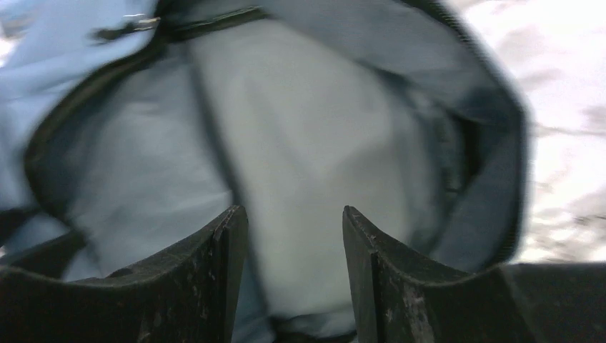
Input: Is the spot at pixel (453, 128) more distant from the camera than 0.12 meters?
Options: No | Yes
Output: Yes
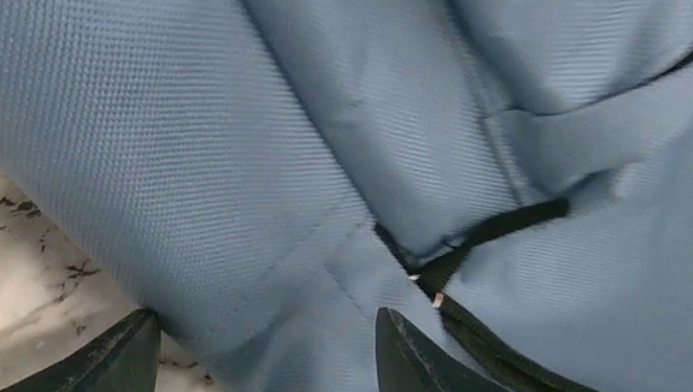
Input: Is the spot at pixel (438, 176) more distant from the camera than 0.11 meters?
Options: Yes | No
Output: Yes
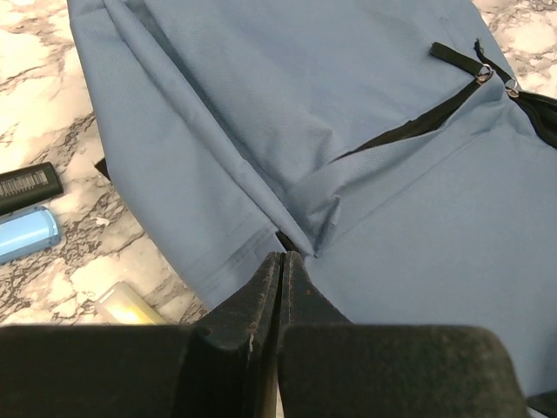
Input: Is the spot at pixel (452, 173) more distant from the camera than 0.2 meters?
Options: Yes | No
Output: Yes
